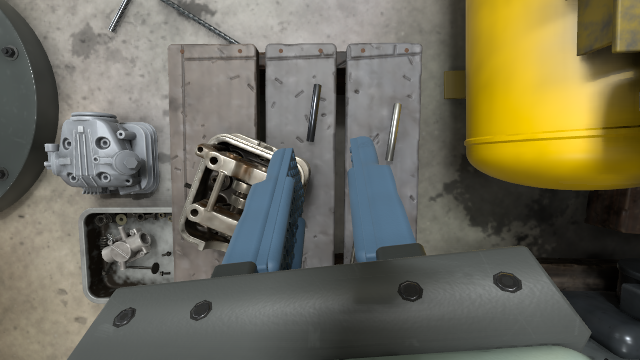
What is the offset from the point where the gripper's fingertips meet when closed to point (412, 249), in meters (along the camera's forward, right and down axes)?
(-0.076, 0.021, 0.024)

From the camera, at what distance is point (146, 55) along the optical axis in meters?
0.569

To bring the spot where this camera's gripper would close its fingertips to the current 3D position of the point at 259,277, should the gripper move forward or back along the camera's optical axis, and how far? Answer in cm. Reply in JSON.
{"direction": "back", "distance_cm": 8.5}

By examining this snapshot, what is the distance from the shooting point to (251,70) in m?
0.377

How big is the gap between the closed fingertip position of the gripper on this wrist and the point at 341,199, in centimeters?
42.6

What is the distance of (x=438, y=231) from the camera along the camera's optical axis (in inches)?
22.59

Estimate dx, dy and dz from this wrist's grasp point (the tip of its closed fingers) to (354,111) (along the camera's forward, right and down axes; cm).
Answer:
(22.3, 4.0, -7.9)

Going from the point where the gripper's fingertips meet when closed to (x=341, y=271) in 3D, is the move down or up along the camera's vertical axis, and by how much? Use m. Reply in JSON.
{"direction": "down", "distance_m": 0.026}

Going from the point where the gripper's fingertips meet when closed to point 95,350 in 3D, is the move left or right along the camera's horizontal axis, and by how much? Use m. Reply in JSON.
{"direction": "left", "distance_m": 0.048}

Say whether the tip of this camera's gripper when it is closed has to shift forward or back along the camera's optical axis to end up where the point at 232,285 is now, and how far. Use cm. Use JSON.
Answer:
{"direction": "back", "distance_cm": 8.6}

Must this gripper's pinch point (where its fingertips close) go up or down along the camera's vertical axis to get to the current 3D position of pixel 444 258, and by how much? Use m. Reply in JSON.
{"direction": "down", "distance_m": 0.023}

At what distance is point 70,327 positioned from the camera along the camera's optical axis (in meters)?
0.614

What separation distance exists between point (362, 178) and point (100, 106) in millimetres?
653

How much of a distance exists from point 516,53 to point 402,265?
34.6 cm

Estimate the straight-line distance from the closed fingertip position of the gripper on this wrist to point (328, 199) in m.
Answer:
0.234

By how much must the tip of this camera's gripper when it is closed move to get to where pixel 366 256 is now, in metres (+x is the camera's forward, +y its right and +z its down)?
(-0.072, 0.010, 0.027)

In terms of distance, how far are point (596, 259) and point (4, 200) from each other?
1108mm

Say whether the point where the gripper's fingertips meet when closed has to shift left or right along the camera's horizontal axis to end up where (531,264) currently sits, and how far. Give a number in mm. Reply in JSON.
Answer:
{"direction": "right", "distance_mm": 38}

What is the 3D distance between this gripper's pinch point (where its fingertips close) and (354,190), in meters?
0.047

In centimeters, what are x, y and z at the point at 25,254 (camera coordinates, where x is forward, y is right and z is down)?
(60.6, -58.9, 14.9)
